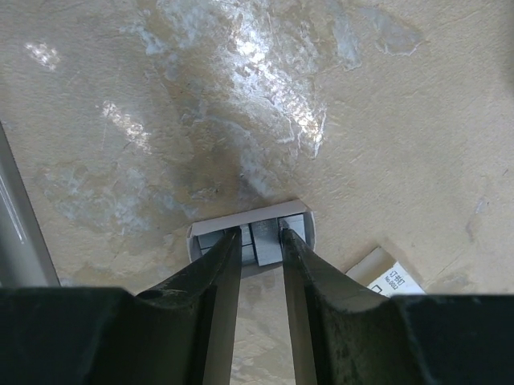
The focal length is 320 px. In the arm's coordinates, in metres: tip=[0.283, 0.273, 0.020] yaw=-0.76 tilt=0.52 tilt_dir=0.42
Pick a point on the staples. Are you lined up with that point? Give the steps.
Staples: at (263, 239)
Spot straight below the gripper: (258, 231)
Error right in the picture ~ 0.003 m
Error up in the picture ~ -0.006 m
Picture right, in the arm's axes = (cos(yaw), sin(yaw)) = (cos(-0.76), sin(-0.76)) = (0.725, -0.689)
Picture up, in the arm's axes = (-sin(yaw), cos(yaw)) = (0.689, 0.725)
Move = error right * picture right + error up * picture up = 0.003 * (0.725, -0.689) + (-0.006) * (0.689, 0.725) = (-0.002, -0.006) m
New position = tip + move = (0.283, 0.273) + (-0.002, -0.006) = (0.281, 0.267) m
Length of the move = sqrt((-0.002)**2 + (-0.006)**2) = 0.006 m
Lined up (within 0.02 m)? 0.006 < 0.02, so yes
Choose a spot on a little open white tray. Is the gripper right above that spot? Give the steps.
Little open white tray: at (249, 221)
Spot straight below the gripper: (258, 231)
Error right in the picture ~ -0.005 m
Error up in the picture ~ 0.005 m
Picture right, in the arm's axes = (cos(yaw), sin(yaw)) = (cos(-0.76), sin(-0.76)) = (0.725, -0.689)
Picture up, in the arm's axes = (-sin(yaw), cos(yaw)) = (0.689, 0.725)
Move = error right * picture right + error up * picture up = -0.005 * (0.725, -0.689) + 0.005 * (0.689, 0.725) = (0.000, 0.007) m
New position = tip + move = (0.283, 0.273) + (0.000, 0.007) = (0.283, 0.280) m
Length of the move = sqrt(0.000**2 + 0.007**2) = 0.007 m
Lined up (within 0.02 m)? 0.007 < 0.02, so yes
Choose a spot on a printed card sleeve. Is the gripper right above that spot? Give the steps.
Printed card sleeve: at (383, 277)
Spot straight below the gripper: (258, 231)
Error right in the picture ~ 0.066 m
Error up in the picture ~ -0.032 m
Picture right, in the arm's axes = (cos(yaw), sin(yaw)) = (cos(-0.76), sin(-0.76)) = (0.725, -0.689)
Picture up, in the arm's axes = (-sin(yaw), cos(yaw)) = (0.689, 0.725)
Move = error right * picture right + error up * picture up = 0.066 * (0.725, -0.689) + (-0.032) * (0.689, 0.725) = (0.026, -0.069) m
New position = tip + move = (0.283, 0.273) + (0.026, -0.069) = (0.309, 0.204) m
Length of the move = sqrt(0.026**2 + (-0.069)**2) = 0.074 m
Lined up (within 0.02 m)? 0.074 >= 0.02, so no
